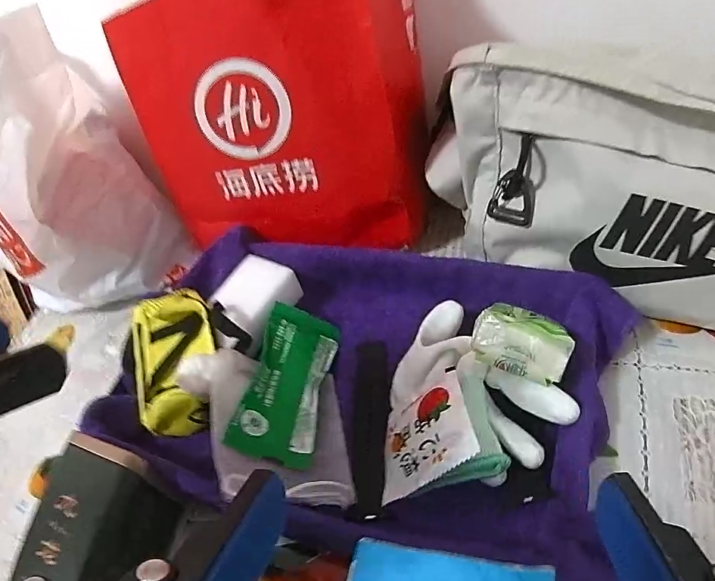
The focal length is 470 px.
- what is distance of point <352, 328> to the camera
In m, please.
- 0.35 metres
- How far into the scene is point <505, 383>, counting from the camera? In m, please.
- 0.25 metres
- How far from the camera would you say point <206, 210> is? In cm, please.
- 42 centimetres
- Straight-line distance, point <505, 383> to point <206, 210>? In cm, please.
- 31 centimetres
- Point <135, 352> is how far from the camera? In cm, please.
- 34 centimetres
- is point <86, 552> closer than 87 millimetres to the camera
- no
